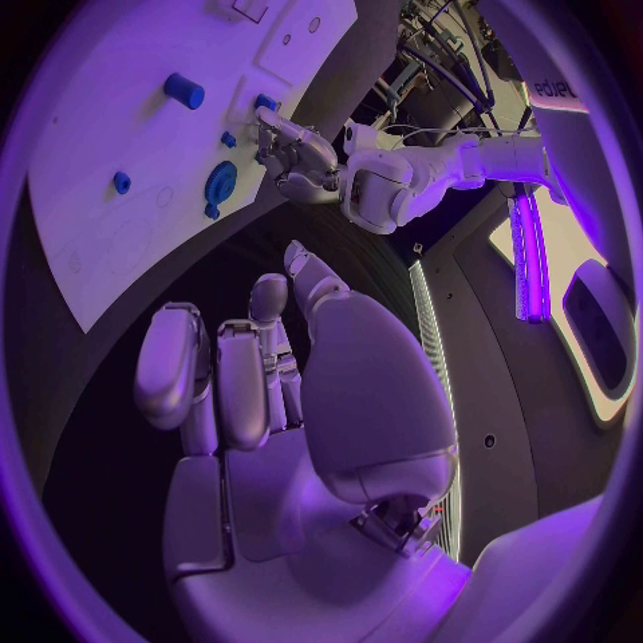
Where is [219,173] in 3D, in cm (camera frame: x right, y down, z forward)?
(-13.6, -16.7, 19.8)

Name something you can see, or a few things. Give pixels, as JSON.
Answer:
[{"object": "bare palm", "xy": [288, 402]}]

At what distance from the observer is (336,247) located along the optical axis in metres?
1.539

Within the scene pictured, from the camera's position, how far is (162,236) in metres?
0.180

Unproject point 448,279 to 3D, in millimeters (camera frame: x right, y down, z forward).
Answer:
(1698, -441, 1941)

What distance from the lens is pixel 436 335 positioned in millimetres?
1734

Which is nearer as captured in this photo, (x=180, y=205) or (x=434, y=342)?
(x=180, y=205)

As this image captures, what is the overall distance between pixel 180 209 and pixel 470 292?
7.745ft

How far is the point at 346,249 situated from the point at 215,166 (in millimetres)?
1550

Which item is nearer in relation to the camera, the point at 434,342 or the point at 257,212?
the point at 257,212

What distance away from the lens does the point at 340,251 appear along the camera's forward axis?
1568mm

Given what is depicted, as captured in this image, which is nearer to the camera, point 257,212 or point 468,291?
point 257,212

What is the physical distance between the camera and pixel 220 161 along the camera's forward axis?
19.5 cm

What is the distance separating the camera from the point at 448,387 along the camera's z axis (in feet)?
4.339

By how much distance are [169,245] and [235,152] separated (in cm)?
14.8

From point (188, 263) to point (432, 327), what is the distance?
2214 millimetres

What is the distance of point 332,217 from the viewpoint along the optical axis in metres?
1.716

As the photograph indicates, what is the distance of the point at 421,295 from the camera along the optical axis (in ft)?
7.255
